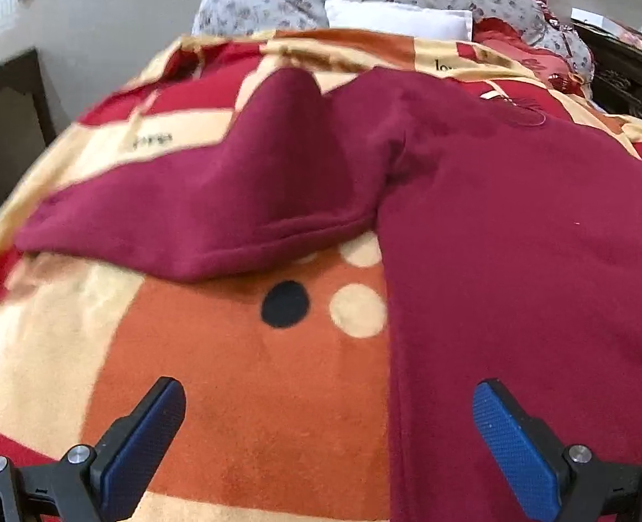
Find the distance between the dark red long-sleeved knit sweater at (526, 262) and the camera. Use inches.
Answer: 7.9 inches.
